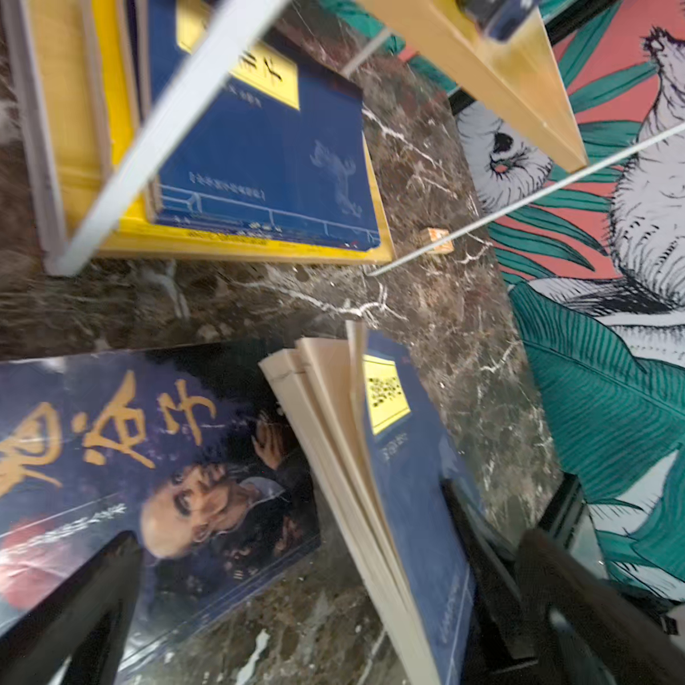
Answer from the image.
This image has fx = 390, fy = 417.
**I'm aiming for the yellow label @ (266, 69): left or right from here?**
left

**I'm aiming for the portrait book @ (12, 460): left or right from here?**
left

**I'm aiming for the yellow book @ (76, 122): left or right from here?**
left

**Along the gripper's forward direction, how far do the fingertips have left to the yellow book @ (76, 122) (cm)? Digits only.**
17.0

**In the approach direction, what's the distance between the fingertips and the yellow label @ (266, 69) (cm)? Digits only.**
23.7

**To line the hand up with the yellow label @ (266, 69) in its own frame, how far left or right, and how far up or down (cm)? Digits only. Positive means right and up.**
[-3.5, 11.8]

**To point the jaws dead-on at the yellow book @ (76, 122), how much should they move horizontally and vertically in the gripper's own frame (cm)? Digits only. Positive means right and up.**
[-13.0, 8.9]

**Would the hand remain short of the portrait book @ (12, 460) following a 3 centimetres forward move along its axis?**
Yep.

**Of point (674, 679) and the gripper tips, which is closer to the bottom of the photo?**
Point (674, 679).

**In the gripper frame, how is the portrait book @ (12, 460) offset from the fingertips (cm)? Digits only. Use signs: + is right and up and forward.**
[-13.2, -3.2, 6.4]

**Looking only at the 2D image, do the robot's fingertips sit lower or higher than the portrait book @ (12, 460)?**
Lower.

